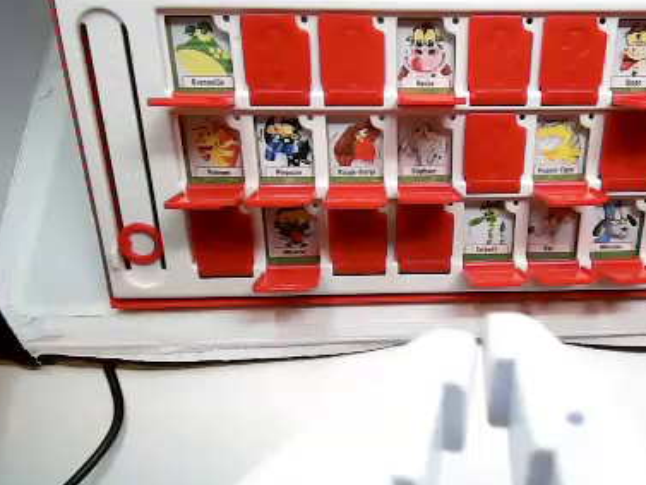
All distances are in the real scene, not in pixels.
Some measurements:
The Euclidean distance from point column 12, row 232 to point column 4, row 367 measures 7cm.
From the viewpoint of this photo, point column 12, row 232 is 33cm away.
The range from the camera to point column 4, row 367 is 31cm.
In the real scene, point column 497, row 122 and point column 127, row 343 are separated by 20cm, point to point.
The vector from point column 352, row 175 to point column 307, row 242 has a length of 4cm.
